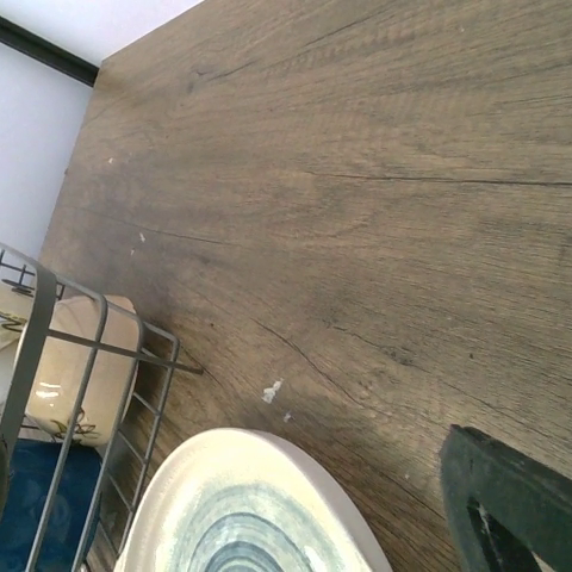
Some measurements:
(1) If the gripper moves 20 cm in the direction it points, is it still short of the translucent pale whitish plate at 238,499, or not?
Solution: nope
